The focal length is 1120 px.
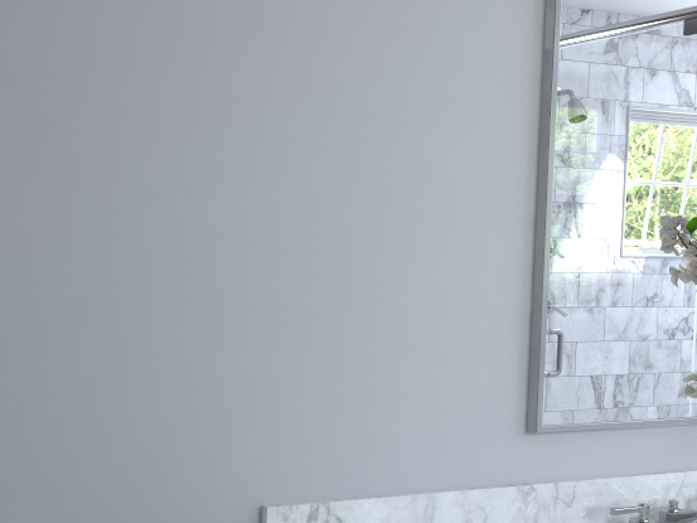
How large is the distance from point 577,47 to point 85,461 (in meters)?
1.32

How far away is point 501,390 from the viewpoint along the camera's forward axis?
2.38 metres

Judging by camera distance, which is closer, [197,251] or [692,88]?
[197,251]

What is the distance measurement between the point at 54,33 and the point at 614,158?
1.22 meters

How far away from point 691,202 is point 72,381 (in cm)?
144

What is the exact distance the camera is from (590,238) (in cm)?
244

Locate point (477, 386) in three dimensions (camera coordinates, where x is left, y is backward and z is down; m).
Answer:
(-0.27, -2.36, 0.26)

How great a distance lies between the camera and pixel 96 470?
1988mm

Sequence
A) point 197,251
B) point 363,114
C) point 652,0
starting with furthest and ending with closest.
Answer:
point 652,0 → point 363,114 → point 197,251

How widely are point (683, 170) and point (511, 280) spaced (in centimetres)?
50

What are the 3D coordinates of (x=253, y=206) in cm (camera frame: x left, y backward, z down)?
(18, -211, -10)

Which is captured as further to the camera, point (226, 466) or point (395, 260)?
point (395, 260)

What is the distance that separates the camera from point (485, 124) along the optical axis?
7.67 feet

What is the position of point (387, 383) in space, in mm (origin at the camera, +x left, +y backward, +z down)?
(-78, -2258, 247)

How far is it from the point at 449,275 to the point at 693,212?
641 mm

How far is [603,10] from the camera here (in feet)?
7.96

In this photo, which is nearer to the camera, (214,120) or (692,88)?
(214,120)

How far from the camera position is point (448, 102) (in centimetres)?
229

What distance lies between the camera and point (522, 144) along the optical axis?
7.81ft

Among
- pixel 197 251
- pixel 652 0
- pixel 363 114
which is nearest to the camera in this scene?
pixel 197 251

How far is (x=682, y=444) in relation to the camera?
2.63m

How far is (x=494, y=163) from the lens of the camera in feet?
7.71

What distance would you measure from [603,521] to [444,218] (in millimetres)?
788
